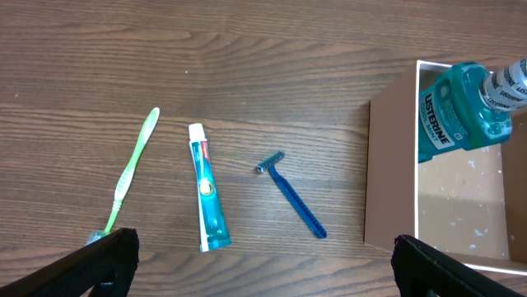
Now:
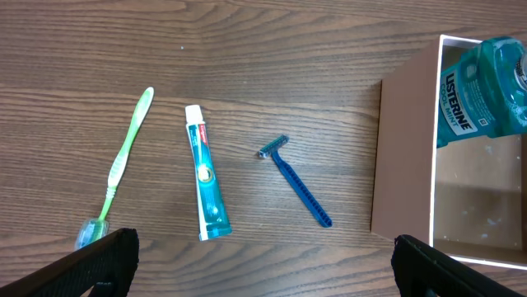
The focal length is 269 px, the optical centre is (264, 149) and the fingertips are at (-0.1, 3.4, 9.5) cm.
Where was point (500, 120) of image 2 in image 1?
[472, 134]
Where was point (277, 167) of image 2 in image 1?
[274, 182]
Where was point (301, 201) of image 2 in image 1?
[297, 214]
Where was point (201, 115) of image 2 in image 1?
[203, 132]
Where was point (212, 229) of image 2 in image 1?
[212, 241]
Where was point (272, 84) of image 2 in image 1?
[269, 105]
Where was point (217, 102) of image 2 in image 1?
[218, 121]
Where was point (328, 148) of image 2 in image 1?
[322, 163]
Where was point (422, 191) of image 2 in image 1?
[407, 200]
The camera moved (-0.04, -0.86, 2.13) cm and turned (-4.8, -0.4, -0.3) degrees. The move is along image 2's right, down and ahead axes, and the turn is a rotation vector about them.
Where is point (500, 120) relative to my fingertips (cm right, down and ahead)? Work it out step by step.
Match in image 1: (472, 134)
Lens distortion: small
Corrected for the turn = (472, 134) rotated by (4.8, 0.4, 0.3) degrees = (477, 112)
Disparity in x = 477 - 500 = -23 px
Pixels from centre = 477 - 264 = 213 px
Depth = (focal length * move right - pixels from centre * move ahead) / disparity = (269 * (-0.04) - 213 * 2.13) / (-23) = (-10.76 - 453.69) / (-23) = -464.45 / (-23) = 20.2 cm
Right of the camera ~ 18.0 cm
Down from the camera ~ -2.2 cm
Offset = (right, down, depth) - fingertips = (18.0, -2.2, 20.2) - (-0.1, 3.4, 9.5) = (18.1, -5.6, 10.7) cm
Between the fingers? no
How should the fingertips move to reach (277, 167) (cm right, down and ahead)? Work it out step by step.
Match in image 1: (274, 182)
Lens distortion: small
Corrected for the turn = (274, 182) rotated by (4.8, 0.4, 0.3) degrees = (276, 159)
Disparity in y = 159 - 167 = -8 px, too small to triangulate
Depth ~ 30.7 cm
Right of the camera = (x - centre x) * depth / focal length = (277 - 264) * 30.7 / 269 = 1.5 cm
Down from the camera = (y - centre y) * depth / focal length = (167 - 149) * 30.7 / 269 = 2.1 cm
Offset = (right, down, depth) - fingertips = (1.5, 2.1, 30.7) - (-0.1, 3.4, 9.5) = (1.6, -1.3, 21.2) cm
Between the fingers? no
